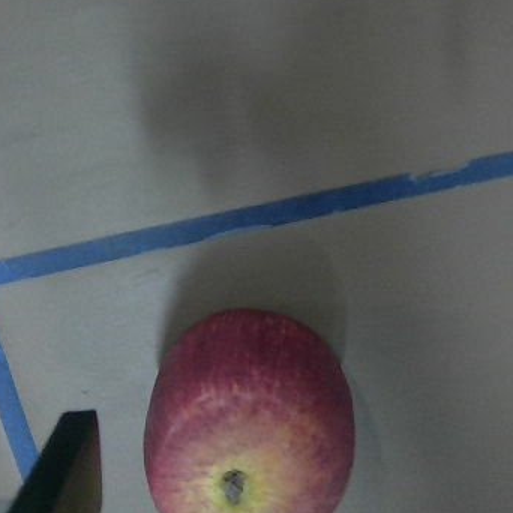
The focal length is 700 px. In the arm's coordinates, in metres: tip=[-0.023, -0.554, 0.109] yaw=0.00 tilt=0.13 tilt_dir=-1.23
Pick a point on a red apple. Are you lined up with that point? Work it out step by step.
Red apple: at (251, 429)
Spot straight below the gripper: (274, 256)
Error right in the image ≈ -0.012 m
Error up in the image ≈ -0.036 m
Image right, in the arm's axes = (cos(yaw), sin(yaw)) = (cos(0.00), sin(0.00)) = (1.000, 0.000)
Image up, in the arm's axes = (-sin(yaw), cos(yaw)) = (0.000, 1.000)
Move = error right * image right + error up * image up = -0.012 * (1.000, 0.000) + (-0.036) * (0.000, 1.000) = (-0.012, -0.036) m
Target = tip + move = (-0.023, -0.554) + (-0.012, -0.036) = (-0.035, -0.590) m
Distance to move = sqrt((-0.012)^2 + (-0.036)^2) = 0.038 m
Lined up (within 0.02 m)? 0.038 >= 0.02, so no
